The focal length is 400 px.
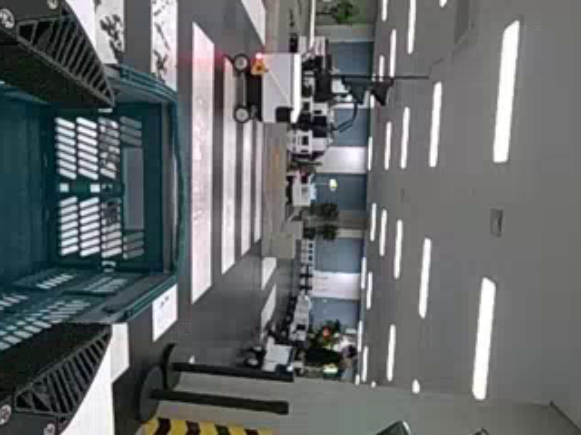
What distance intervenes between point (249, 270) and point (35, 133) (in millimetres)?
5309

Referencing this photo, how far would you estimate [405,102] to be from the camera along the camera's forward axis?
848.6 centimetres

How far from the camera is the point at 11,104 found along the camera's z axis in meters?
0.361

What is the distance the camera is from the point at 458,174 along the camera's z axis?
508.7cm

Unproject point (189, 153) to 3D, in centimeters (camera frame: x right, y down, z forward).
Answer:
(-77.8, -49.8, 298.3)

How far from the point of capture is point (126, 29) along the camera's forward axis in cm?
196.7

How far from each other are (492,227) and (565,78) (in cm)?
150.3

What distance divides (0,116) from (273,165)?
6.717 metres

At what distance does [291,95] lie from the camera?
13.824 feet

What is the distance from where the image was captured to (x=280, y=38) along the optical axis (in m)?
6.896

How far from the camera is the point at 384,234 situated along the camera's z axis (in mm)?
10776

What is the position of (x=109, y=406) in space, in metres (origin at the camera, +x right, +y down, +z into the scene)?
(-0.273, 0.288, 0.573)

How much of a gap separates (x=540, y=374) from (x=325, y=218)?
1119.7cm

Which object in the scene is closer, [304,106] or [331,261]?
[304,106]

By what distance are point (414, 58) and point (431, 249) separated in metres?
3.841

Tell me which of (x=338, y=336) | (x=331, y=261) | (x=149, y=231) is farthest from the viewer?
(x=331, y=261)

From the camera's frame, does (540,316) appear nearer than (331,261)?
Yes

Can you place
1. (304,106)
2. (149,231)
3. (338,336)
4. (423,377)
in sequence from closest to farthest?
(149,231)
(423,377)
(304,106)
(338,336)

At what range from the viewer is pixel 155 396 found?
235.5 cm

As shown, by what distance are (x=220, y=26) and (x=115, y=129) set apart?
3.702 m

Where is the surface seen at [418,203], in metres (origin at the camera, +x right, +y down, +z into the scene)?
(2.210, -0.238, 7.048)

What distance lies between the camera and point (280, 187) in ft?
24.680

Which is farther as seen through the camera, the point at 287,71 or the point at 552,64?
the point at 287,71
